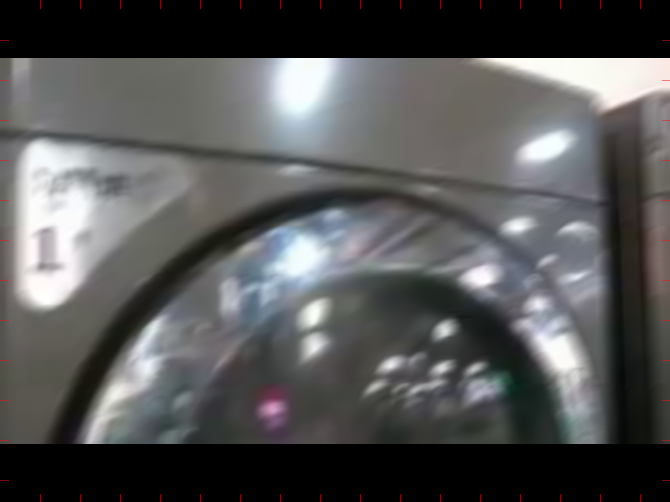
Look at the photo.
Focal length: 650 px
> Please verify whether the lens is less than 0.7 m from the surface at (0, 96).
yes
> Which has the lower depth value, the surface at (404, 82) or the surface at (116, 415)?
the surface at (116, 415)
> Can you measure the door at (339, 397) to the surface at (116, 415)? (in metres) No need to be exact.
0.21 m
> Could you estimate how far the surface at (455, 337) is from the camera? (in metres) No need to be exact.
0.67 m
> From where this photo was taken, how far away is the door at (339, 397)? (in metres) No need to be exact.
0.61 m
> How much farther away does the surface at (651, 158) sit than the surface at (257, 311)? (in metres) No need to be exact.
0.26 m
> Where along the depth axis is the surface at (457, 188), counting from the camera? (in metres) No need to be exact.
0.64 m
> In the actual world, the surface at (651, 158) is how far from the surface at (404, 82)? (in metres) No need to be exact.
0.39 m
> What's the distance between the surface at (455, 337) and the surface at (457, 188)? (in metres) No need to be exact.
0.15 m
